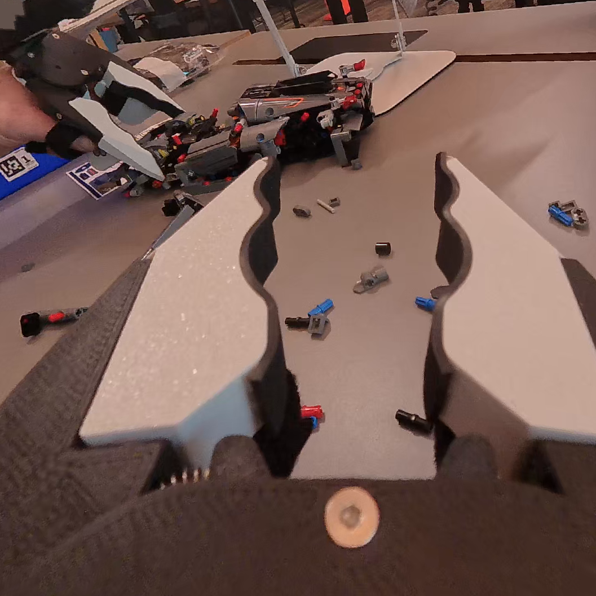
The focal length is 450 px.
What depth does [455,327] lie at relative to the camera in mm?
77

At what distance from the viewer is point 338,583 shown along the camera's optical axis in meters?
0.05

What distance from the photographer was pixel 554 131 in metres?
0.30

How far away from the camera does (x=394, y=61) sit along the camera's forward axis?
504 mm

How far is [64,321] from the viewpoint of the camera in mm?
365

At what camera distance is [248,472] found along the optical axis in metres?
0.06

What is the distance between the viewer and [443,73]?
0.45 metres

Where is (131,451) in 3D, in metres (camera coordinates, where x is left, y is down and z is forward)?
(0.021, 0.018, 0.068)

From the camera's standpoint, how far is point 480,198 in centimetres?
10.3

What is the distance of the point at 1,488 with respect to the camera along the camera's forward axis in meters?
0.07

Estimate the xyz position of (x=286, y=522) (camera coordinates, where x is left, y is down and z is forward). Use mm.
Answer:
(1, 23, 56)

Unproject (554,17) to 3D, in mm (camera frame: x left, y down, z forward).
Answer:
(-308, -336, 452)
